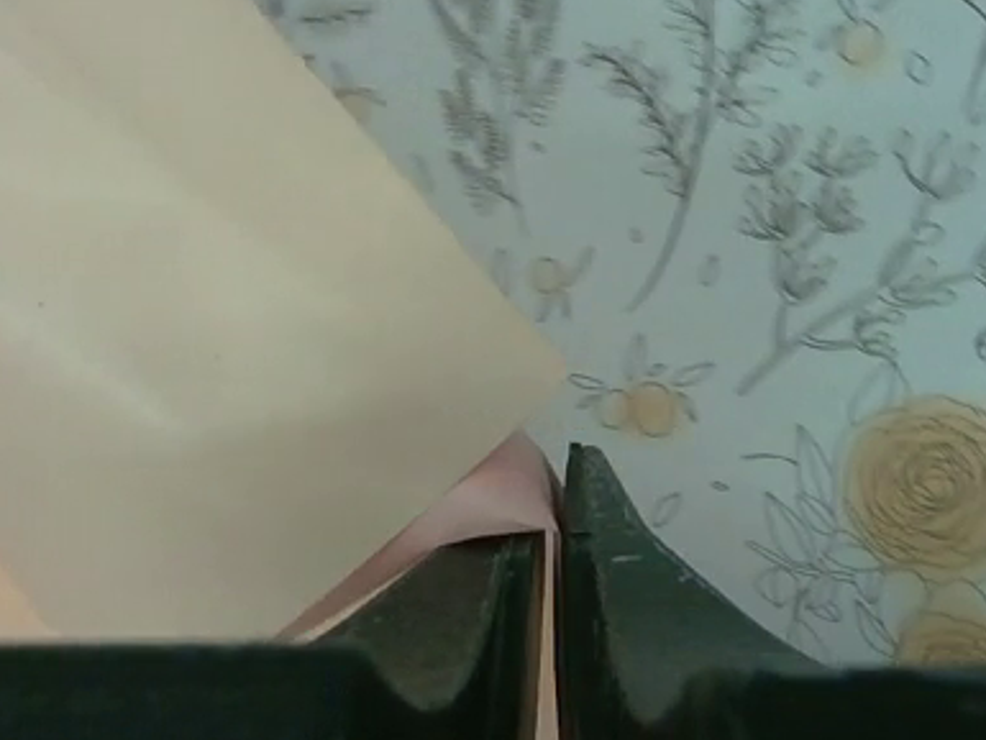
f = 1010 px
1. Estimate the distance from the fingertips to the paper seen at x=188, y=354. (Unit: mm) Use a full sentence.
The distance from the fingertips to the paper seen at x=188, y=354 is 55 millimeters.
